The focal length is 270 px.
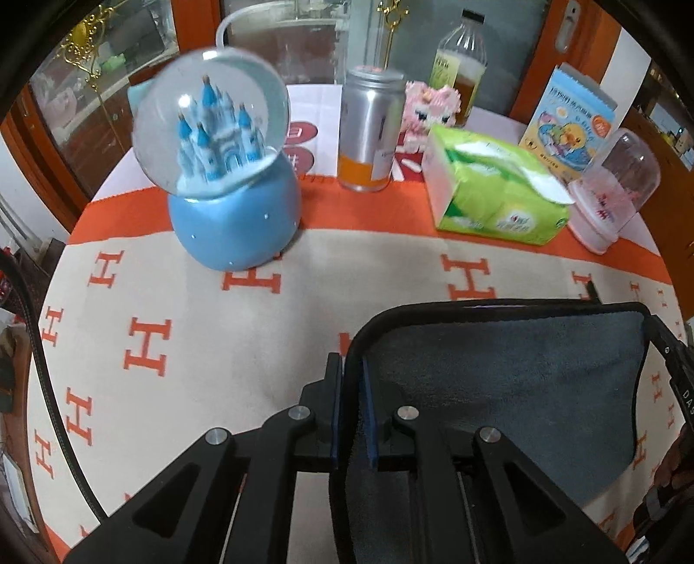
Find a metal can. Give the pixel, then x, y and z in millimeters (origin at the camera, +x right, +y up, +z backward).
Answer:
(371, 130), at (21, 133, -188)

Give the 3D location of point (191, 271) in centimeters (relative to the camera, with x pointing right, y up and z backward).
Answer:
(-12.7, 1.9, -19.4)

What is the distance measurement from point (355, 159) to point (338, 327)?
0.144 metres

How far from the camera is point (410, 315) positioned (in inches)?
6.43

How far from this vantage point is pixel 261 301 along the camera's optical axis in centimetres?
18.7

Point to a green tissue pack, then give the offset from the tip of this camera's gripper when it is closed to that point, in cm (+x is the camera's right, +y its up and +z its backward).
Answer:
(489,185), offset (11.3, 12.0, -4.5)

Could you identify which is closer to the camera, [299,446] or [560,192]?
[299,446]

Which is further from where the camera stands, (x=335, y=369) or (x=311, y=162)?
(x=311, y=162)

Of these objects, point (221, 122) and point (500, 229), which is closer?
point (221, 122)

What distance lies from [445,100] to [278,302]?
0.920 ft

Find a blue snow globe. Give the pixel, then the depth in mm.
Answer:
[216, 165], 132 mm

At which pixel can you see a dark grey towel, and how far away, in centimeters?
(512, 382), 14.9 centimeters

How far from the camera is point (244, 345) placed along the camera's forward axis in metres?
0.172

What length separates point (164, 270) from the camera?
0.193 metres

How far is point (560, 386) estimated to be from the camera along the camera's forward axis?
0.147 meters

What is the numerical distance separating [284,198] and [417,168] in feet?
0.572

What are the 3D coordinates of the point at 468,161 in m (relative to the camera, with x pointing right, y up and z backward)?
(0.097, 0.104, -0.176)

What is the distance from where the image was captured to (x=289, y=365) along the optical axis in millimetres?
169

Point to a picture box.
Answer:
(567, 120)

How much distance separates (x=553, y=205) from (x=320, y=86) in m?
0.425

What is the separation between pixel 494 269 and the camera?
0.212 metres

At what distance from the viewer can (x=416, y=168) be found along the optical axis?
269 mm
